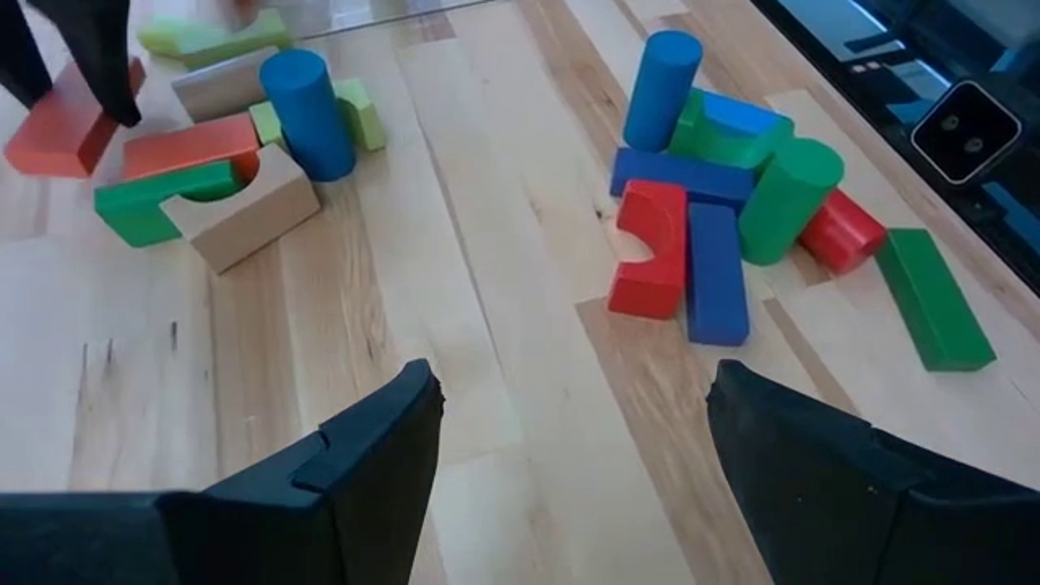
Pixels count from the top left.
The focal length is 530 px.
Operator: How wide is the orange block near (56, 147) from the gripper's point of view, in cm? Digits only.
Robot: 3.9
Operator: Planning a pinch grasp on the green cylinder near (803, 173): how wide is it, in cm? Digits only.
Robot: 2.8
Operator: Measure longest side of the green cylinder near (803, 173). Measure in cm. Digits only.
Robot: 6.2
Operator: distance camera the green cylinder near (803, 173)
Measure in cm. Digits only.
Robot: 22.5
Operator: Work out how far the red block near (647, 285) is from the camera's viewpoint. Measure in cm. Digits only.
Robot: 23.1
